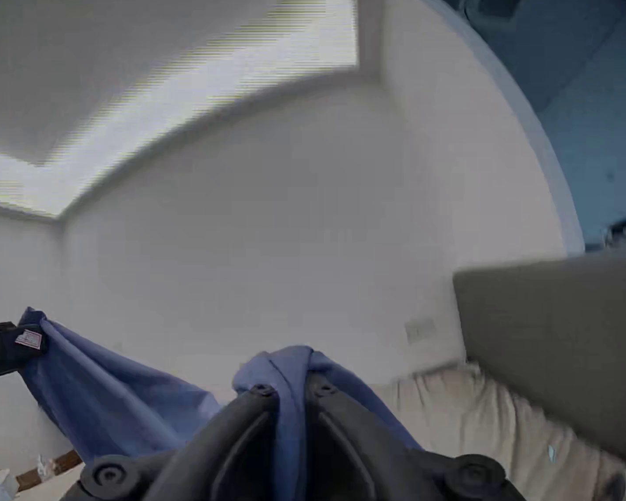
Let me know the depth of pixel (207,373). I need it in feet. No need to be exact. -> Pixel (207,373) is at a depth of 5 ft.
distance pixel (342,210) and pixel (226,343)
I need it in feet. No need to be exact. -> A straight line from pixel (342,210) to pixel (226,343) would be 3 ft long.
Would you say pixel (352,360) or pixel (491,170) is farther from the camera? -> Out of pixel (352,360) and pixel (491,170), the one further from the camera is pixel (352,360).
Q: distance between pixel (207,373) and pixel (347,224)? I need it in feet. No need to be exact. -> Pixel (207,373) and pixel (347,224) are 4 ft apart.
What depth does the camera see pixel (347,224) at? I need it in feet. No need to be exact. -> The distance from the camera to pixel (347,224) is 5 ft.
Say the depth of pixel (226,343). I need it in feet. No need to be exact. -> Pixel (226,343) lies at roughly 5 ft from the camera.
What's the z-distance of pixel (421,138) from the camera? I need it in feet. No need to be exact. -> By my estimate, pixel (421,138) is 4 ft from the camera.
